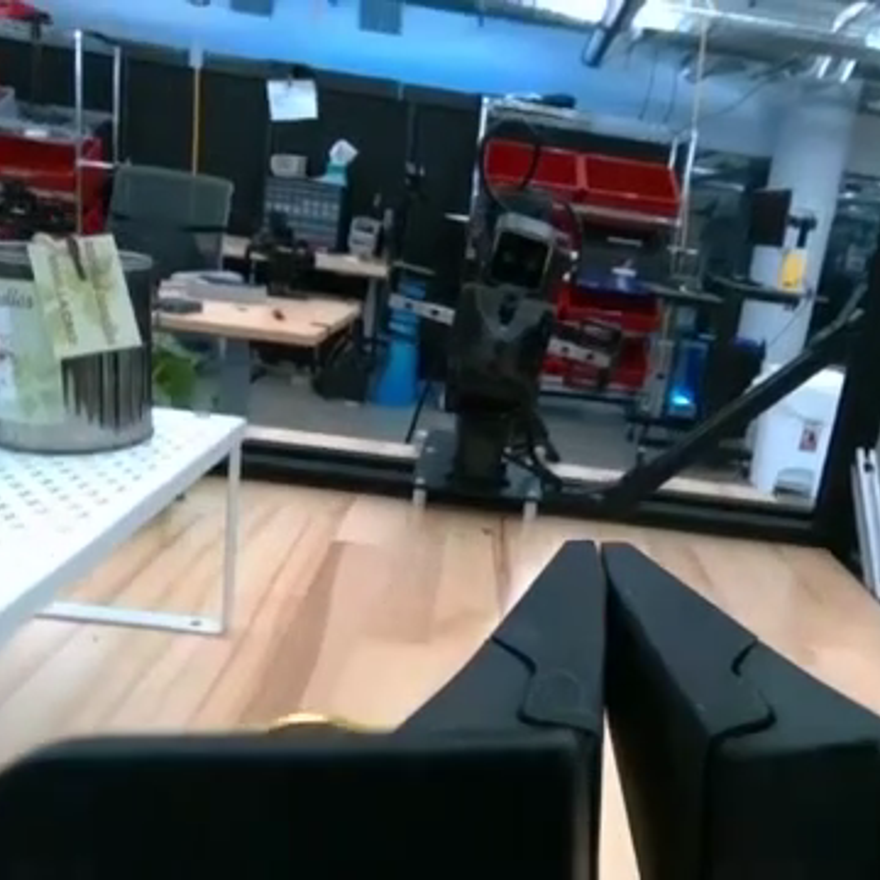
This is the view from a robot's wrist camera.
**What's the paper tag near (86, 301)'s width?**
1.4 in

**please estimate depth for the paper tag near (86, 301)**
13.7 in

